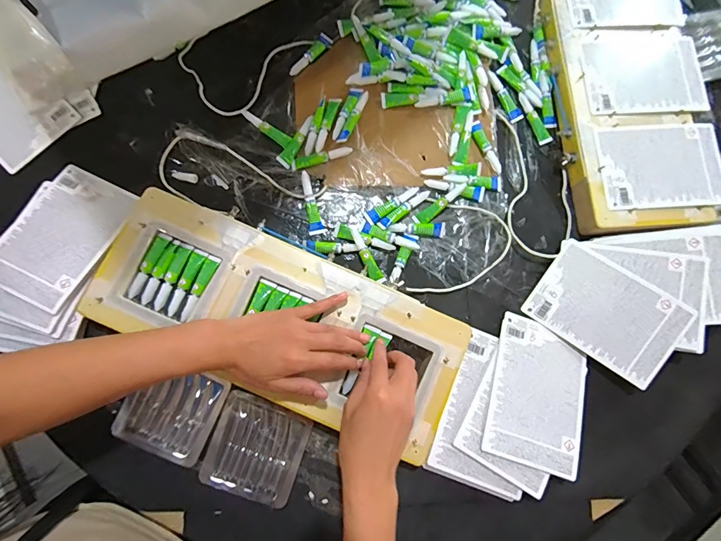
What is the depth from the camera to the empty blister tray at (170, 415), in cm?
43.6
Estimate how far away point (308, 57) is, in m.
0.525
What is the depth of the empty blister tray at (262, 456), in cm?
43.4
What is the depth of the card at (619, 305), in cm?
46.9
